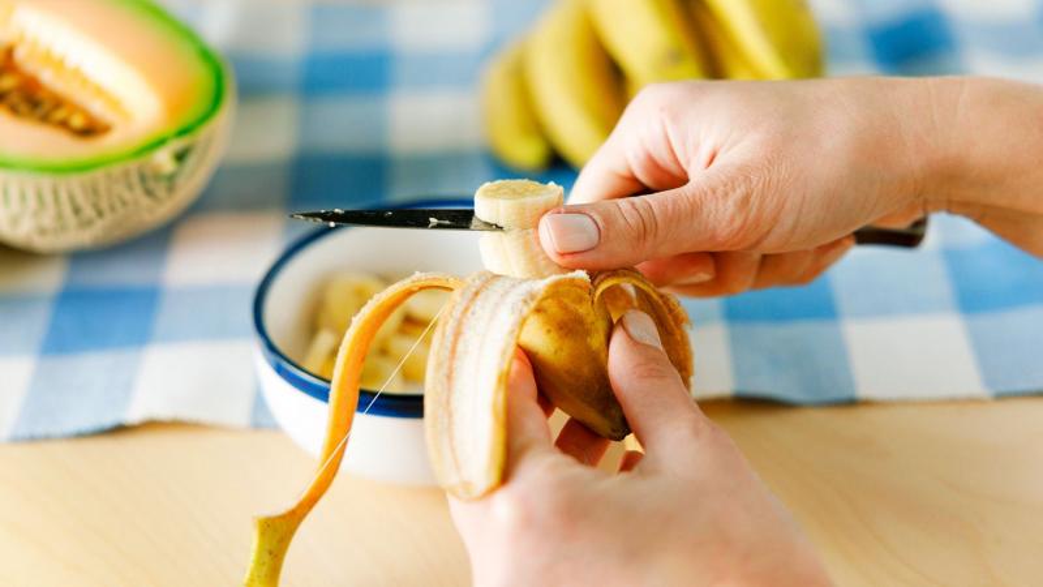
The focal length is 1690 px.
the banana peel located at x=552, y=354 to the yellow banana located at x=513, y=114 straight line (cm): 35
pixel x=413, y=132 distance from lens (cm): 94
distant one of the white bowl, the knife located at x=477, y=223: white bowl
